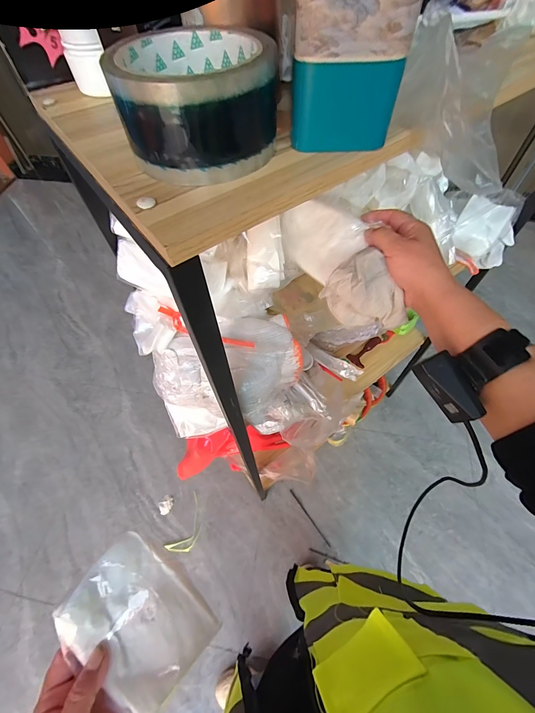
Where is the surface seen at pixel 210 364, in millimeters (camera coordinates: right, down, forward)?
(-49, 7, 265)

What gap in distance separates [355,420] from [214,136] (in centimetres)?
112.3

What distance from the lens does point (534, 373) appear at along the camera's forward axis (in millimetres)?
267

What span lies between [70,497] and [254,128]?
1.508m

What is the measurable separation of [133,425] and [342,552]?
101.1 centimetres

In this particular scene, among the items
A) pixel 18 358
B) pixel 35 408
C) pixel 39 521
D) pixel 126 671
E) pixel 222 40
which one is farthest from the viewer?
pixel 18 358

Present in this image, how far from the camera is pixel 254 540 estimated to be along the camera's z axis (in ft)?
3.707

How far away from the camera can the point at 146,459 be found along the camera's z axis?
4.364ft

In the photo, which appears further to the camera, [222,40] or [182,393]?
[182,393]

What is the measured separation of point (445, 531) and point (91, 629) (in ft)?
4.207

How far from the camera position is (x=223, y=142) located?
0.620ft

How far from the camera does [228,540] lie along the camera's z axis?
112.6 centimetres

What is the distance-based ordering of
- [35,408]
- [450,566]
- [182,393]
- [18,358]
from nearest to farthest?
[182,393]
[450,566]
[35,408]
[18,358]

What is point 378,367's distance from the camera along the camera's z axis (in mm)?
991

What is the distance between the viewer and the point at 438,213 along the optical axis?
60.4 centimetres

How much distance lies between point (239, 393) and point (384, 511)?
1065mm

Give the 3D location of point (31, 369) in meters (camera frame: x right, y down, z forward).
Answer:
(-1.207, 0.066, 1.571)

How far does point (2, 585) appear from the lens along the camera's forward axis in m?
1.103

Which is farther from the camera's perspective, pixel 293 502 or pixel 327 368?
pixel 293 502

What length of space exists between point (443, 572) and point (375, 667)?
1.138 meters

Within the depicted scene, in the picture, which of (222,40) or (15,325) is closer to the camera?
(222,40)

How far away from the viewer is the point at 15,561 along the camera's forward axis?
1138mm

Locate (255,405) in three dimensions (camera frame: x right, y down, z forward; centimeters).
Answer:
(-1.7, 6.9, 43.2)
